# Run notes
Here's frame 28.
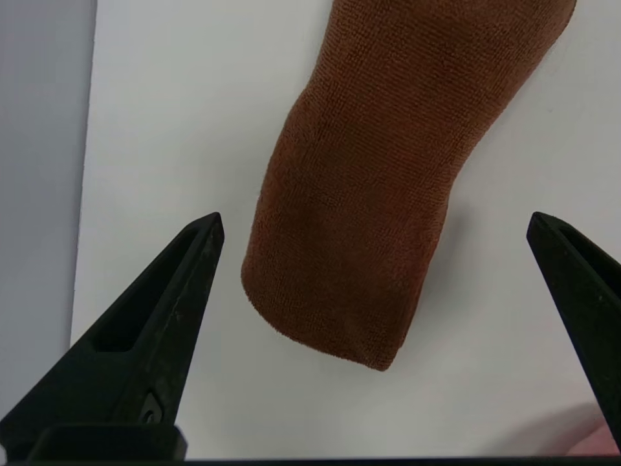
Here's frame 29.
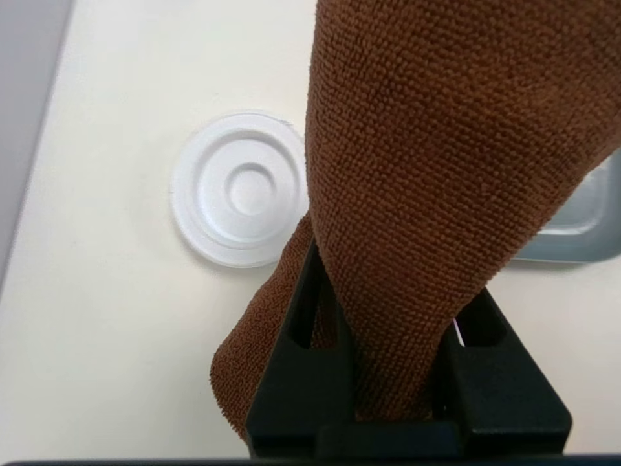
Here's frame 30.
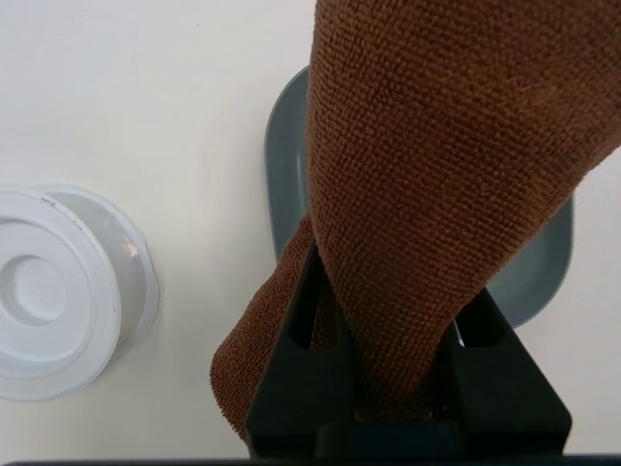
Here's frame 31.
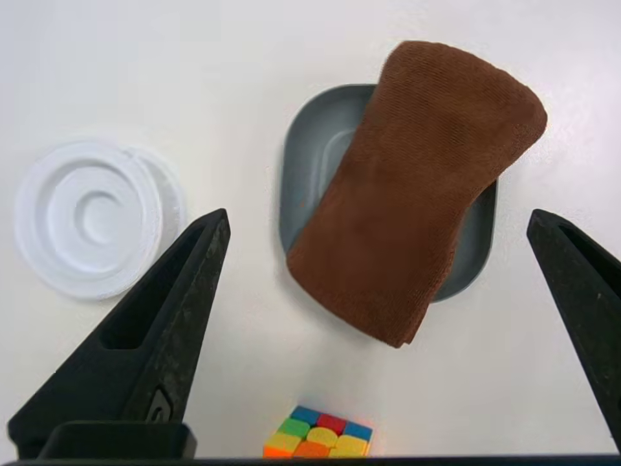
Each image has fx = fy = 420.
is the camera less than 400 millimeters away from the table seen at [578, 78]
yes

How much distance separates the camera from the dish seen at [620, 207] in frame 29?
252 millimeters

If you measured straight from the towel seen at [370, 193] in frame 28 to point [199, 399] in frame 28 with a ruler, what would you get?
228 millimeters

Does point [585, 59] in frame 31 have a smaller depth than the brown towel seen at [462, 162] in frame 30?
no

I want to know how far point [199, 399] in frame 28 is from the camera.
301 millimeters

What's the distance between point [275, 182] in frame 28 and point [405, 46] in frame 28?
66 millimeters

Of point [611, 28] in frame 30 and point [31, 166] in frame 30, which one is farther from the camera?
point [31, 166] in frame 30

